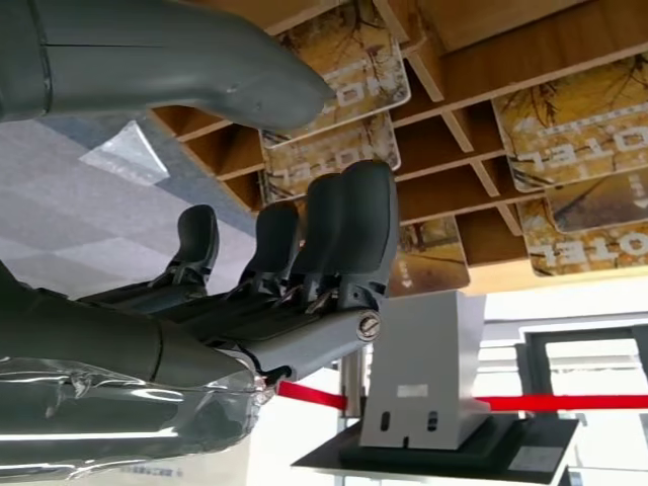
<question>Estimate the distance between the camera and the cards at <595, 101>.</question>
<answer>191 mm</answer>
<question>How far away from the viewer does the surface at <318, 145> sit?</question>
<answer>213 mm</answer>
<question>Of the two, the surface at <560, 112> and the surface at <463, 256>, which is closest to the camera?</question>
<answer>the surface at <560, 112></answer>
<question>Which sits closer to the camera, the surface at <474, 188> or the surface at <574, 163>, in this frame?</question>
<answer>the surface at <574, 163></answer>
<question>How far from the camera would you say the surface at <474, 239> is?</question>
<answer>258 mm</answer>
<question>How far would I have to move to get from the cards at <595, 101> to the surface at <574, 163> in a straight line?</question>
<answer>27 mm</answer>
